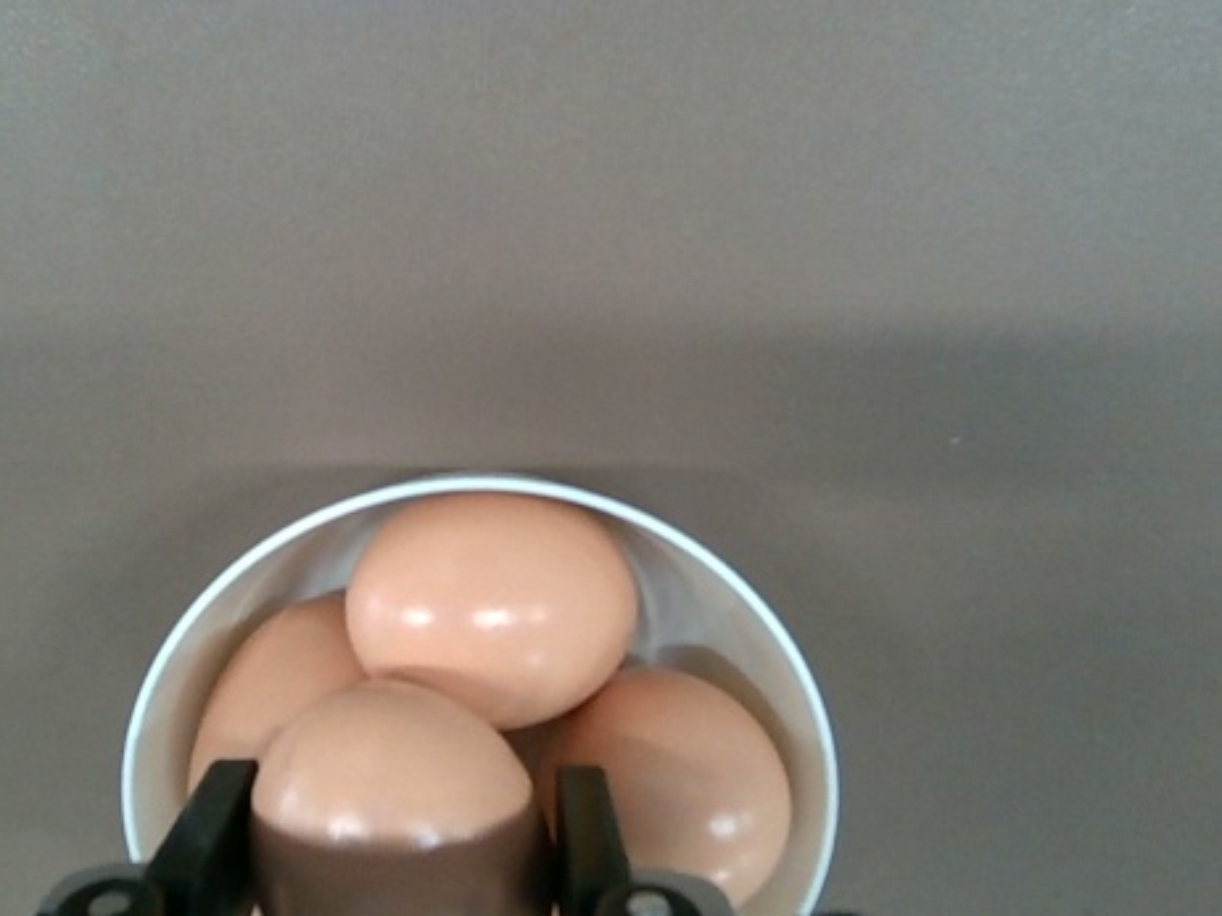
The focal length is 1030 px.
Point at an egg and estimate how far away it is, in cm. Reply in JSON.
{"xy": [492, 600], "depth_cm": 16.3}
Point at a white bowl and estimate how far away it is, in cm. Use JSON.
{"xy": [698, 603], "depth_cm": 18.8}
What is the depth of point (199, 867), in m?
0.127
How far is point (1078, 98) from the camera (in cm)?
18.4
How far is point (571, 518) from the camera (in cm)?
17.2
